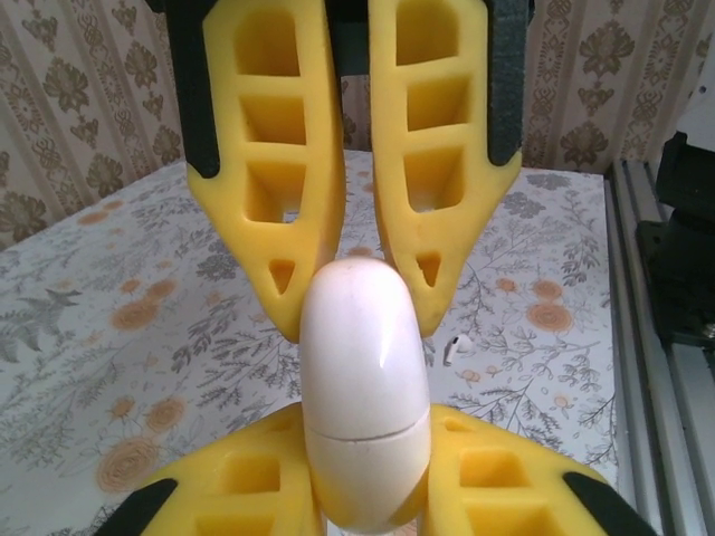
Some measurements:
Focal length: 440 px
<question>Compared with the surface at (55,343), is the surface at (274,430) farther from the camera? Format: JSON</question>
<answer>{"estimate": false}</answer>
<question>how far away is the charging case at (365,391) from the camera in this shot
Answer in centimeters. A rough figure will do. Format: JSON</question>
<answer>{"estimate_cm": 6}</answer>
<question>Tell me the distance from the camera to the surface at (518,70). Answer in centimeters. A rough figure will do. Format: JSON</question>
<answer>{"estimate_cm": 7}</answer>
<question>Can you see whether the surface at (173,399) or the surface at (521,93) is farther from the camera? Format: JSON</question>
<answer>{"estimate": "surface at (173,399)"}</answer>
<question>Which is nearer to the camera, would you say: the surface at (663,353) or the surface at (422,261)? Format: JSON</question>
<answer>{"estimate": "surface at (422,261)"}</answer>
